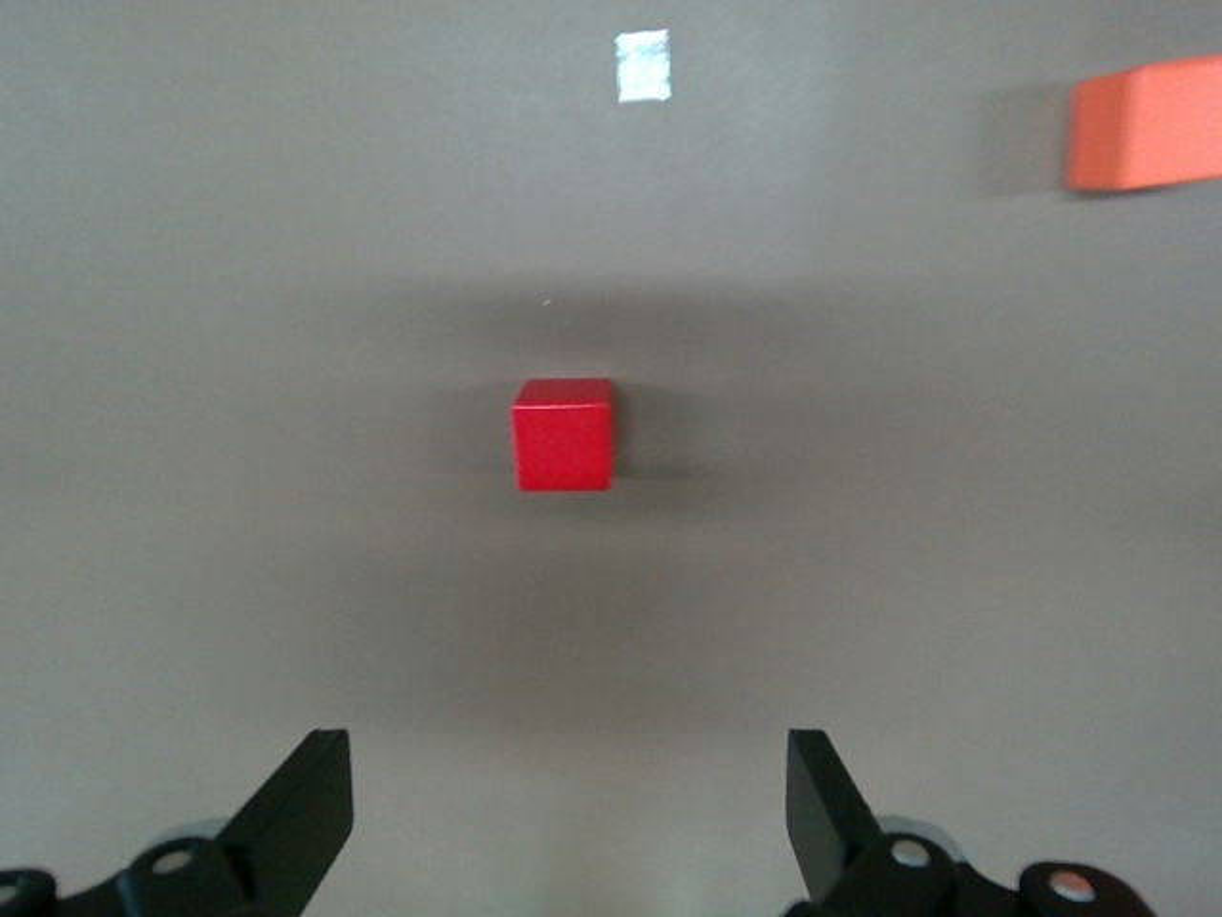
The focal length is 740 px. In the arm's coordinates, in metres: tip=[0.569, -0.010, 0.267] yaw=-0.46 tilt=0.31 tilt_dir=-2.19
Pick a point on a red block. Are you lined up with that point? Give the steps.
Red block: at (562, 415)
Spot straight below the gripper: (621, 388)
Gap right in the picture ≈ -0.028 m
Gap up in the picture ≈ 0.001 m
Picture right, in the arm's axes = (cos(yaw), sin(yaw)) = (cos(-0.46), sin(-0.46)) = (0.896, -0.444)
Picture up, in the arm's axes = (-sin(yaw), cos(yaw)) = (0.444, 0.896)
Move = gap right × picture right + gap up × picture up = -0.028 × (0.896, -0.444) + 0.001 × (0.444, 0.896) = (-0.025, 0.013) m
New position = tip + move = (0.569, -0.010) + (-0.025, 0.013) = (0.544, 0.003) m
Length of the move = √((-0.025)² + 0.013²) = 0.028 m
Lined up (within 0.02 m)? 0.028 ≥ 0.02, so no
